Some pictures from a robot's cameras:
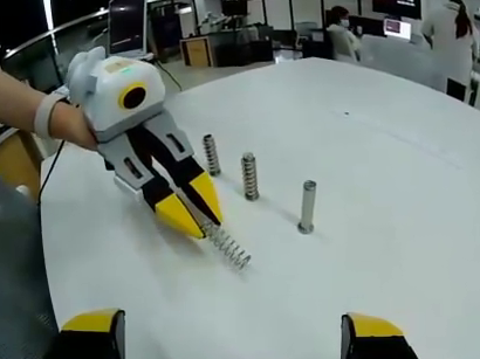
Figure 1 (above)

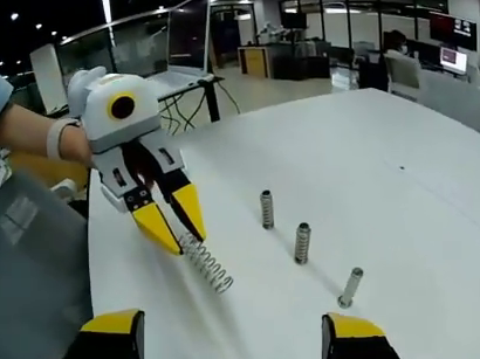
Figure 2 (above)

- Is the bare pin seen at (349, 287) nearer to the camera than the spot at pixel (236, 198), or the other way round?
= bare pin seen at (349, 287)
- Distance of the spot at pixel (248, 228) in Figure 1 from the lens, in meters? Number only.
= 0.26
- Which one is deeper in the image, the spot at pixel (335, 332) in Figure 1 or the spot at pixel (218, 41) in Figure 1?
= spot at pixel (218, 41) in Figure 1
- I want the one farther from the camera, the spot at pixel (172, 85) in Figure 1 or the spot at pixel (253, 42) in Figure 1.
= spot at pixel (253, 42) in Figure 1
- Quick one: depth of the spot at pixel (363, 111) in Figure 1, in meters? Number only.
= 0.49
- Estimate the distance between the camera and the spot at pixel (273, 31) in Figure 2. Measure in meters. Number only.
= 4.58
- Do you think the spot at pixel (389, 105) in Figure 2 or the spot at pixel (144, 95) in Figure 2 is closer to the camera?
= spot at pixel (144, 95) in Figure 2
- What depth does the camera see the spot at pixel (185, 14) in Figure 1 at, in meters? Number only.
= 4.82
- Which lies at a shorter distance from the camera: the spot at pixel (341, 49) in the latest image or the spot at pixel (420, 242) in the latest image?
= spot at pixel (420, 242) in the latest image
